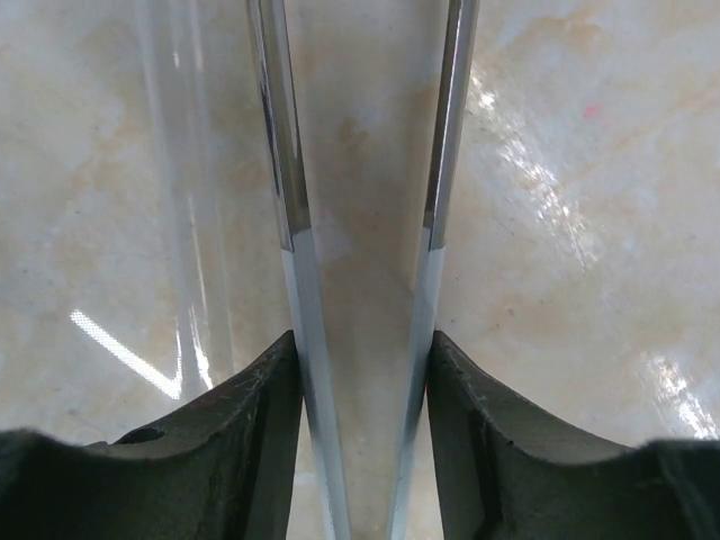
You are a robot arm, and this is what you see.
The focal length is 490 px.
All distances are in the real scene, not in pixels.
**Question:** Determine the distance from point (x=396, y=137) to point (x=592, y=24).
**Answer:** about 5.7 centimeters

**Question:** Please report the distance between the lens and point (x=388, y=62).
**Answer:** about 12.6 centimeters

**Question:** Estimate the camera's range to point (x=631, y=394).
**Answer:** about 15.3 centimeters

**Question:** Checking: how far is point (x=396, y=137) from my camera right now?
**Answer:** about 13.2 centimeters

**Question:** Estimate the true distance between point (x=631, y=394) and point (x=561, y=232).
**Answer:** about 6.1 centimeters

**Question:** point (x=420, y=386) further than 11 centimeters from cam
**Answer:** yes

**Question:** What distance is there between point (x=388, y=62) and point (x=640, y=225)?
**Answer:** about 8.5 centimeters

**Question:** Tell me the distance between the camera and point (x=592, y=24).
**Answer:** about 12.1 centimeters

